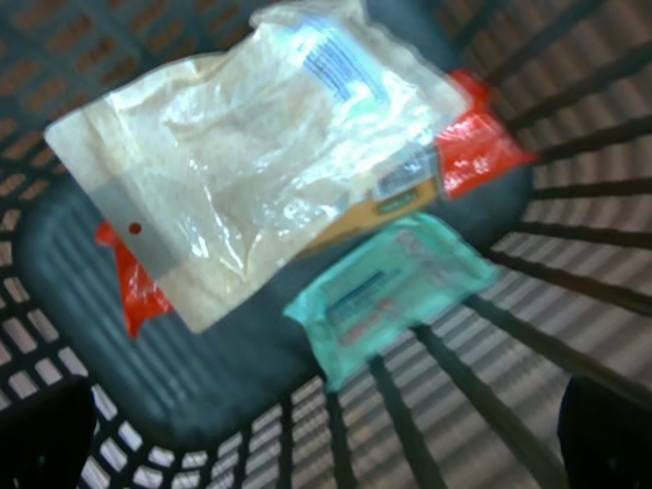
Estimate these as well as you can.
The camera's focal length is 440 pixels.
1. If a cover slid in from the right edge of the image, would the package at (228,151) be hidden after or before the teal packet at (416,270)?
after
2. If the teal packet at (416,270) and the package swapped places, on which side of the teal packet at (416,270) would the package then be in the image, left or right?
right
